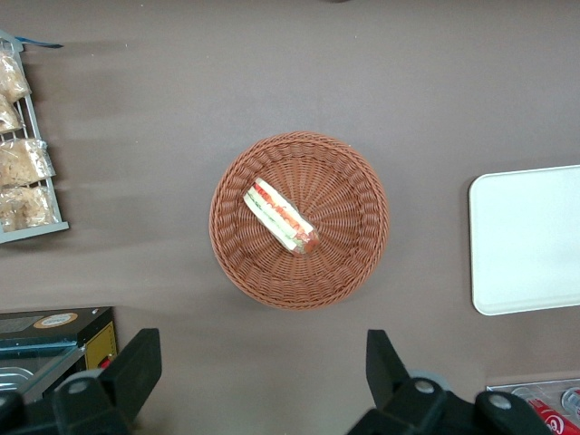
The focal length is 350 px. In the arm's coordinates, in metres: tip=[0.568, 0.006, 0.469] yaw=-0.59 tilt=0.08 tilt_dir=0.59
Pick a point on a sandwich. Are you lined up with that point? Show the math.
Sandwich: pixel (282, 217)
Where the gripper would land: (275, 236)
Error right in the image ≈ 0.010 m
Error up in the image ≈ 0.027 m
Image right, in the arm's axes = (cos(yaw), sin(yaw)) = (cos(-0.59), sin(-0.59)) = (0.831, -0.556)
Image up, in the arm's axes = (-sin(yaw), cos(yaw)) = (0.556, 0.831)
Move = error right * image right + error up * image up = 0.010 * (0.831, -0.556) + 0.027 * (0.556, 0.831) = (0.023, 0.017) m
Target = tip + move = (0.568, 0.006) + (0.023, 0.017) = (0.591, 0.023) m
Distance to move = sqrt(0.023^2 + 0.017^2) = 0.029 m
Lined up (within 0.02 m)? 0.029 >= 0.02, so no
